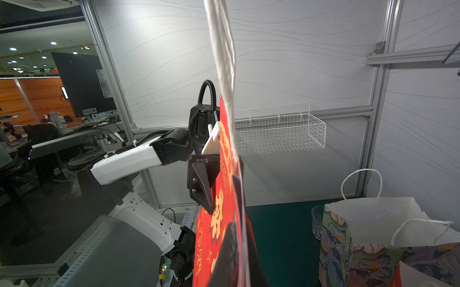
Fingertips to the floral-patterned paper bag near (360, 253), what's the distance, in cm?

35.8

